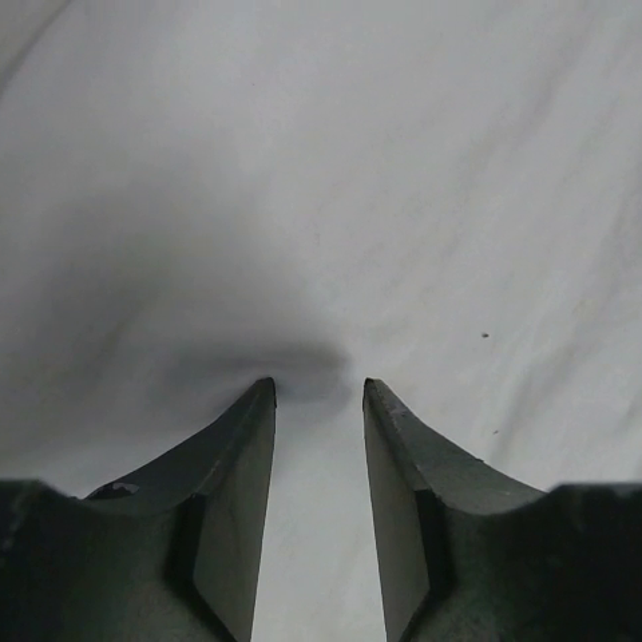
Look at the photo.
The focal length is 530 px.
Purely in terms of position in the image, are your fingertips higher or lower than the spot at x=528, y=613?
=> In the image, the fingertips appear higher than the spot at x=528, y=613.
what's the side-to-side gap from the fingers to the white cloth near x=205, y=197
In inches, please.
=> Should be 1.0 in to the left.
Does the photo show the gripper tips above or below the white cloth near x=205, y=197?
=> The gripper tips appear below the white cloth near x=205, y=197 in the photo.
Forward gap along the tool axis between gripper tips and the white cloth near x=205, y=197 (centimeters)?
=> 2.0 cm.
